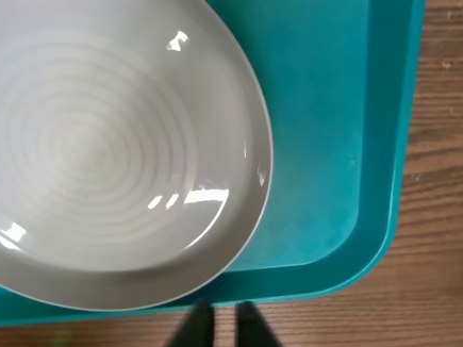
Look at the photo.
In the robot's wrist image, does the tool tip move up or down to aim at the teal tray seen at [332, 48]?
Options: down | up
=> up
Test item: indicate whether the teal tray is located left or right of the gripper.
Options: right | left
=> right
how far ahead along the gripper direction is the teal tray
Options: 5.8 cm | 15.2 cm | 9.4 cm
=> 9.4 cm
